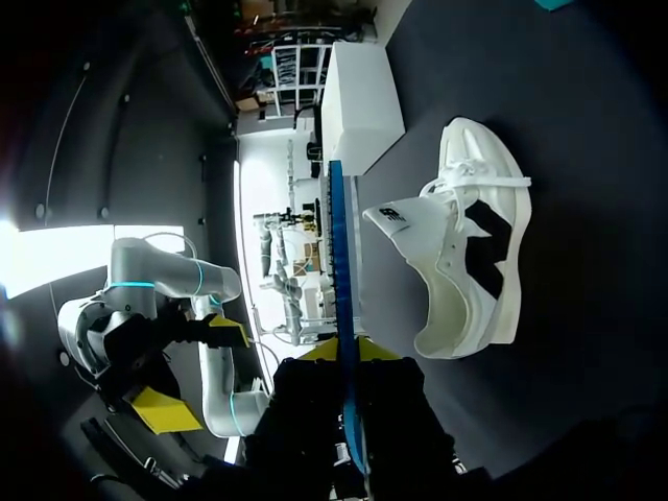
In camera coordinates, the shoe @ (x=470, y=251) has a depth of 186 mm.
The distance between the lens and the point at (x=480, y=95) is 193 mm.
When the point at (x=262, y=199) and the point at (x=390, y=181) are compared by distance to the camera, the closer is the point at (x=390, y=181).
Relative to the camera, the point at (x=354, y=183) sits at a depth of 915 mm.
